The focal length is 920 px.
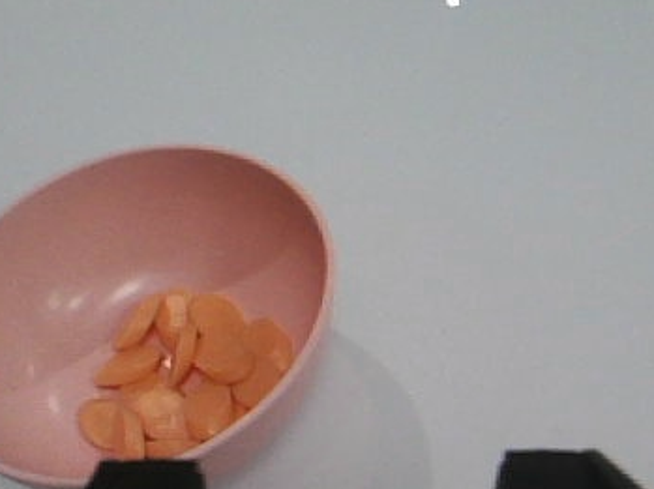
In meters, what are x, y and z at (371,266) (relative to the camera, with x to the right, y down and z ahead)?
(0.018, 0.009, 0.361)

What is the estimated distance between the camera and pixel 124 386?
1.083 feet

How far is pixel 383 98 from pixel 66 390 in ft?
0.630

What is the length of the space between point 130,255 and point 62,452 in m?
0.078

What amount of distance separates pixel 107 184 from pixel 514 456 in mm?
250

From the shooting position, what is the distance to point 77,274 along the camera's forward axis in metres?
0.350

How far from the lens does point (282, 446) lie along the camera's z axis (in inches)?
12.48

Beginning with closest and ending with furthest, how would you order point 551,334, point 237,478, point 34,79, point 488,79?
point 237,478 < point 551,334 < point 488,79 < point 34,79

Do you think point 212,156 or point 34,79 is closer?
point 212,156

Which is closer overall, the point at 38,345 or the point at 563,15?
the point at 38,345

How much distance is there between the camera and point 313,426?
12.63 inches

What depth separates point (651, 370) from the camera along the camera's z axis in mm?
318

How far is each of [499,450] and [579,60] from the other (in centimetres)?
19.8

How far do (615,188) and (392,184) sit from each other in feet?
0.294

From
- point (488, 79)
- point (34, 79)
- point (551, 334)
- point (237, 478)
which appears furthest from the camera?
point (34, 79)

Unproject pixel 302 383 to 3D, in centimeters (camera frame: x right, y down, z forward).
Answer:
(-0.7, 4.2, 28.0)

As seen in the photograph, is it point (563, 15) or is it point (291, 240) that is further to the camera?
point (563, 15)

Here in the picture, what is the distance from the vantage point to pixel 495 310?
1.121ft

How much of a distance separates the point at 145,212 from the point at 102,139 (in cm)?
10.3

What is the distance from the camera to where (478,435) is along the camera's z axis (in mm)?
311

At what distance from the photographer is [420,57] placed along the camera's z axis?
17.26 inches

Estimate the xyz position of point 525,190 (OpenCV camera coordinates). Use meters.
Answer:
(0.081, -0.022, 0.377)

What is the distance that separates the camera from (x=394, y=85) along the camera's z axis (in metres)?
0.428
